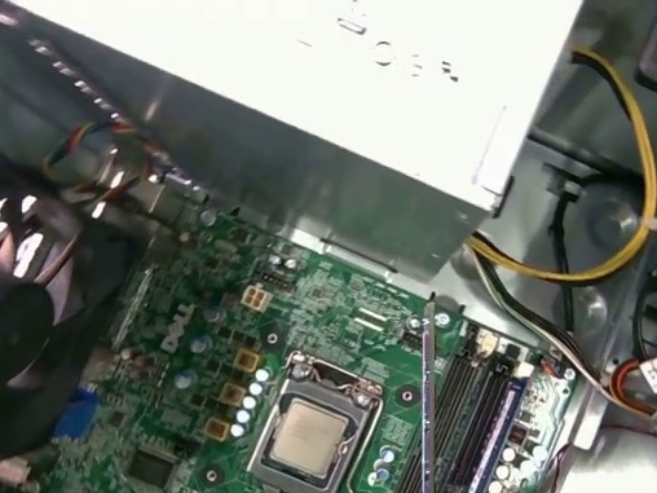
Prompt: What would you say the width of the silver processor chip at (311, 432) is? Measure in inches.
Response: Roughly 1.2 in.

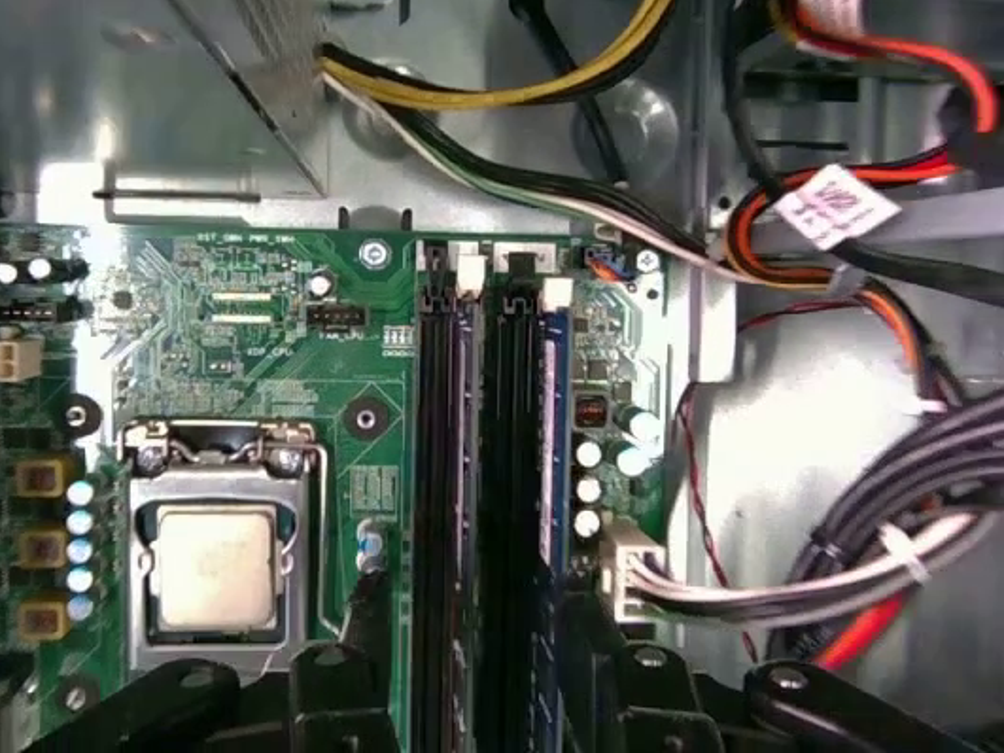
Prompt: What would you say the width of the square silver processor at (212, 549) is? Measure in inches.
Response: Roughly 1.2 in.

